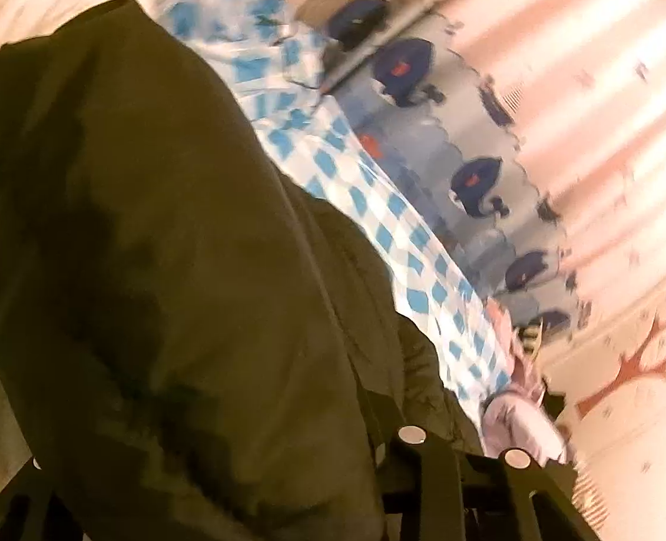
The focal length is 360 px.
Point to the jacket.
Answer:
(175, 256)

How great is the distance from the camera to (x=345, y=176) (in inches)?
29.29

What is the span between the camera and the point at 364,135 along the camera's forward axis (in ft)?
3.509

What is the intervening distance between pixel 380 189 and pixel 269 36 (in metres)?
0.428

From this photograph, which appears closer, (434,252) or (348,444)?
(348,444)

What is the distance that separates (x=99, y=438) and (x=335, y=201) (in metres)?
0.635

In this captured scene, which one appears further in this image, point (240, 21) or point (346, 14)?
point (346, 14)

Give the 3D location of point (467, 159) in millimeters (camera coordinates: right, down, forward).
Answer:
(452, -361, 1099)

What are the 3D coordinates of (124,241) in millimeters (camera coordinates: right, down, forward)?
(-33, -5, 51)

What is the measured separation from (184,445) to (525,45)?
1.292 meters

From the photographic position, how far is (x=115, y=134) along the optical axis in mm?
51

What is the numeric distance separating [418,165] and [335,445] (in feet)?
3.780

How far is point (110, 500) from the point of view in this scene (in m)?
0.042

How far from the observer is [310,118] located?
750 millimetres

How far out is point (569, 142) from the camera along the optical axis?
40.68 inches

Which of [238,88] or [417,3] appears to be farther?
[417,3]

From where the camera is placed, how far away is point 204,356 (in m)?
0.054

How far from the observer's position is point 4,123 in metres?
0.045
